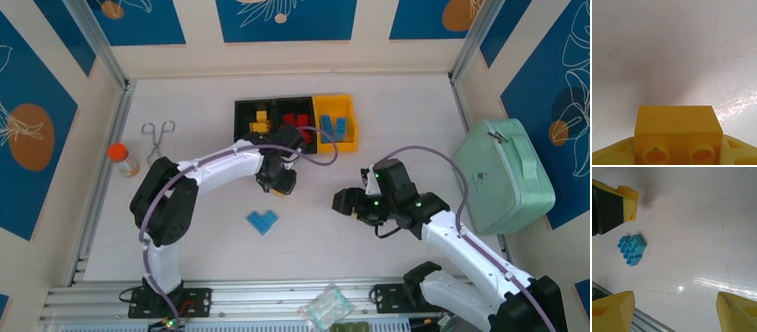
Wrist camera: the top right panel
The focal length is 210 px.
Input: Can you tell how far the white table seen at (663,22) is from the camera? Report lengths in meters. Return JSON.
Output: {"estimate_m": 0.119}
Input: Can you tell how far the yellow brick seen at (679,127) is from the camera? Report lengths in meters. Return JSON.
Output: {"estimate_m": 0.077}
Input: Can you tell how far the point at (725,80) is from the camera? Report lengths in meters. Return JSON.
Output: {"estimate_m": 0.131}
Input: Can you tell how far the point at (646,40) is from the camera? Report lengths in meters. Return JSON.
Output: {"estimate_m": 0.121}
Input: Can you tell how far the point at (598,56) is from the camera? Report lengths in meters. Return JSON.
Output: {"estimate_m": 0.122}
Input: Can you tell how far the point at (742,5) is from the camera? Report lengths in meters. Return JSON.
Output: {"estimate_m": 0.118}
